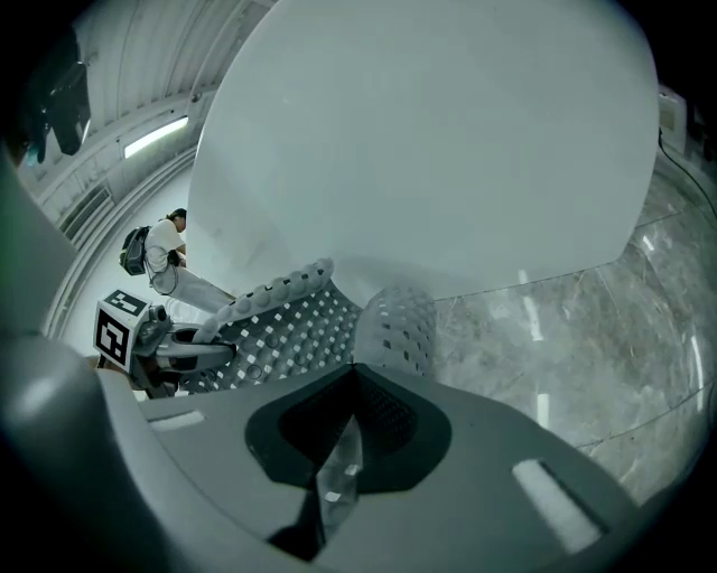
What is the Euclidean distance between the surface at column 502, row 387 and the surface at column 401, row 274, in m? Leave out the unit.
0.293
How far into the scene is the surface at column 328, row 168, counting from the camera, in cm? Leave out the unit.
18.5
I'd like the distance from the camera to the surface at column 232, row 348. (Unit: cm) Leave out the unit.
19.7
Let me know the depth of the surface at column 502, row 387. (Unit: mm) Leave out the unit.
220
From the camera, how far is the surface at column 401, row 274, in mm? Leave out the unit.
347
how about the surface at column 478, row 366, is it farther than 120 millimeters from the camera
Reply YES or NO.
YES
